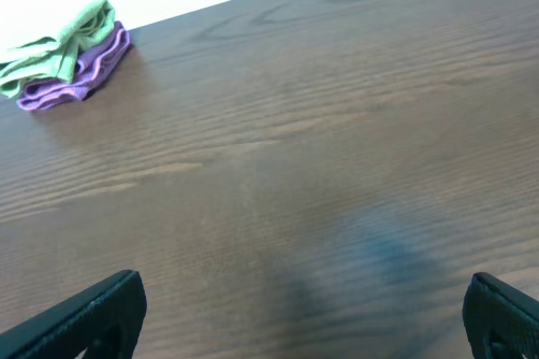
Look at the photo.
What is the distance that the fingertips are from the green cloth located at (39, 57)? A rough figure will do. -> Roughly 17 inches
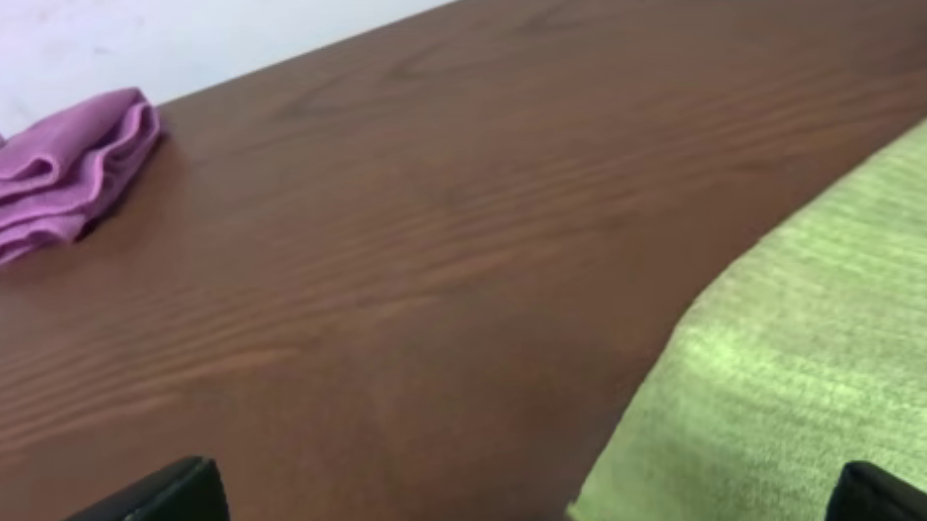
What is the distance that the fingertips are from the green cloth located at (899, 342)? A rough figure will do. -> Roughly 8 inches
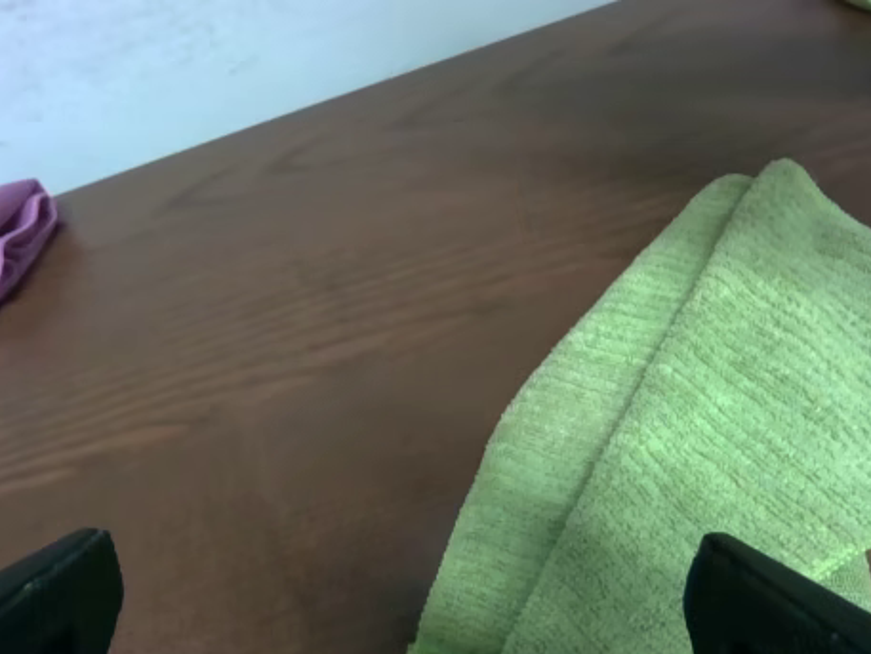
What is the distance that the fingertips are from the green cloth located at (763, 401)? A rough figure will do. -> Roughly 9 inches
